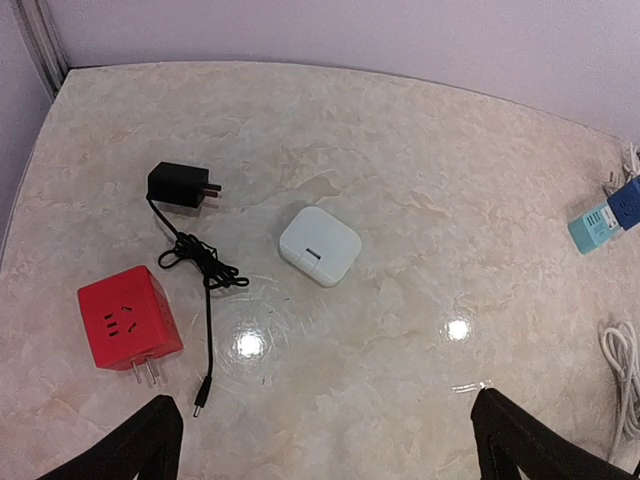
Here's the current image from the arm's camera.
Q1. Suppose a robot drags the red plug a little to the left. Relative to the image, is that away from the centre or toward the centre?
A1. Away from the centre

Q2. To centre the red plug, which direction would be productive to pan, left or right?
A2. Left

